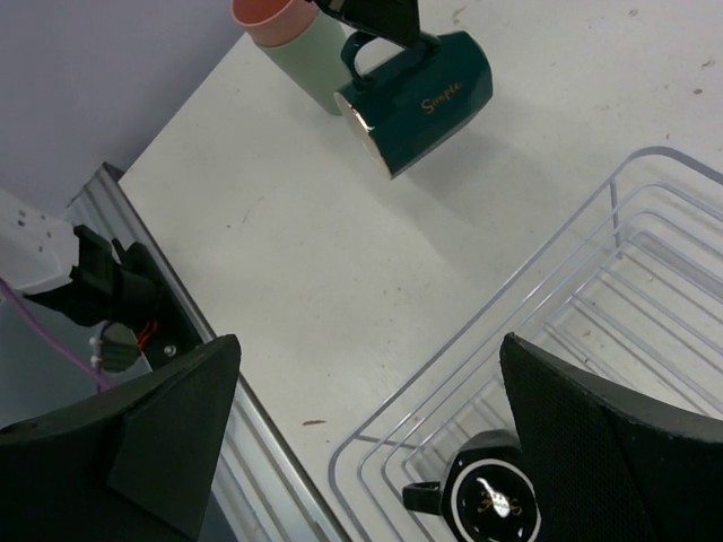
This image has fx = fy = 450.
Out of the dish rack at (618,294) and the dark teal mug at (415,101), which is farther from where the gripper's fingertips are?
the dish rack

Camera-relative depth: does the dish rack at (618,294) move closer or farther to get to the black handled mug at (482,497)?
closer

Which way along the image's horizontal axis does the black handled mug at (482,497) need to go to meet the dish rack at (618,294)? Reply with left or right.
right

